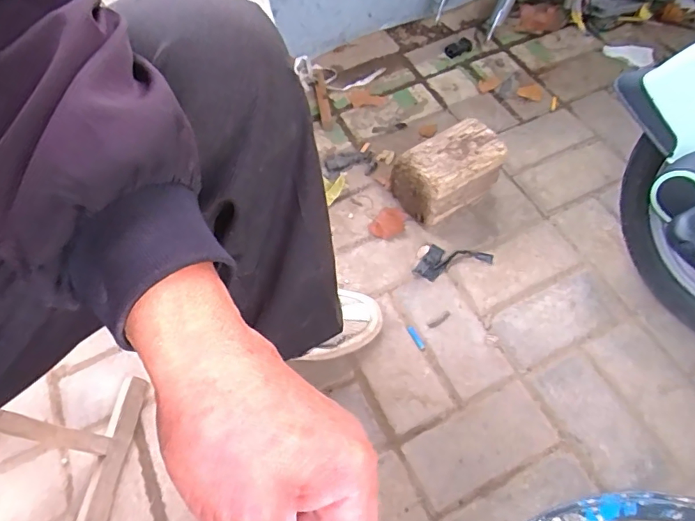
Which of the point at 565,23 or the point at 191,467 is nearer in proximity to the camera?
the point at 191,467

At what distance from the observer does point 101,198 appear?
0.19 meters

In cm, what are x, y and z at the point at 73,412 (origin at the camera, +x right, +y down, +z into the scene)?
(-38.7, 21.5, 67.3)

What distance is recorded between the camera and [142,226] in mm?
196

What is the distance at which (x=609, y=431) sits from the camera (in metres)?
0.63

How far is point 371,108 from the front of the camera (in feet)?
3.22

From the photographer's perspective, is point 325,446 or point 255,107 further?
point 255,107

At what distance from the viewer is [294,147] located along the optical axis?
1.291ft

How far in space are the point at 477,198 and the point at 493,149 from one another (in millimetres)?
101

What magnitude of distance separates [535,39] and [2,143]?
116.3 centimetres

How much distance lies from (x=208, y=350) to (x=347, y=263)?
596 mm

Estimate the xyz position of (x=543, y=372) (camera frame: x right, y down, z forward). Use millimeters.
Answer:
(277, 158, 674)

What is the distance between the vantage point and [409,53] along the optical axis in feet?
3.66

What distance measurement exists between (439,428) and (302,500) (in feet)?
1.58

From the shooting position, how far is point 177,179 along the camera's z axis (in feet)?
0.72

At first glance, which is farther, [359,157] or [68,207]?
[359,157]

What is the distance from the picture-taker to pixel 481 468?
2.007ft

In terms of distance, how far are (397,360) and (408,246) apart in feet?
0.66

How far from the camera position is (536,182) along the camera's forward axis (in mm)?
868

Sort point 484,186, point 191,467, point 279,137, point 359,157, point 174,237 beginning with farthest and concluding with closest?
point 359,157
point 484,186
point 279,137
point 174,237
point 191,467

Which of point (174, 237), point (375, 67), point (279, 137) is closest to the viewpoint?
point (174, 237)

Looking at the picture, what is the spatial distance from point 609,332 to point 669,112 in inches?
12.77

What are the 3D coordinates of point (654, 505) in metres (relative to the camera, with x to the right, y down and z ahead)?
(0.197, 0.158, 0.307)
